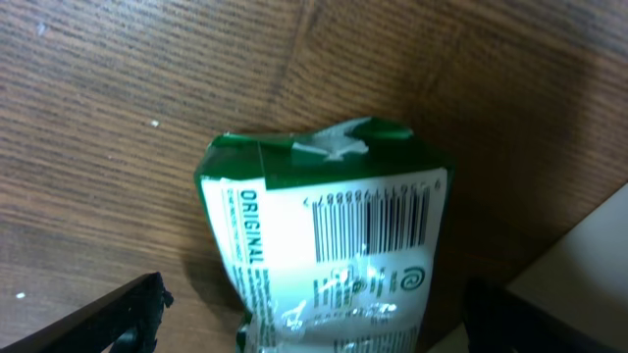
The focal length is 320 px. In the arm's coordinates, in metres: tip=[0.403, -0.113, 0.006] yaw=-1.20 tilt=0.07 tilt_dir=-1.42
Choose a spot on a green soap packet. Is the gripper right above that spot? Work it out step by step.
Green soap packet: pixel (324, 199)
Spot straight below the gripper: (311, 289)
Gap right in the image ≈ 0.002 m
Gap up in the image ≈ 0.040 m
Image right, in the arm's axes = (cos(yaw), sin(yaw)) = (cos(-1.20), sin(-1.20)) = (0.362, -0.932)
Image up, in the arm's axes = (-sin(yaw), cos(yaw)) = (0.932, 0.362)
Move = gap right × image right + gap up × image up = 0.002 × (0.362, -0.932) + 0.040 × (0.932, 0.362) = (0.038, 0.013) m
New position = tip + move = (0.403, -0.113) + (0.038, 0.013) = (0.441, -0.100) m
Length of the move = √(0.038² + 0.013²) = 0.040 m
Lined up (within 0.02 m)? 0.040 ≥ 0.02, so no
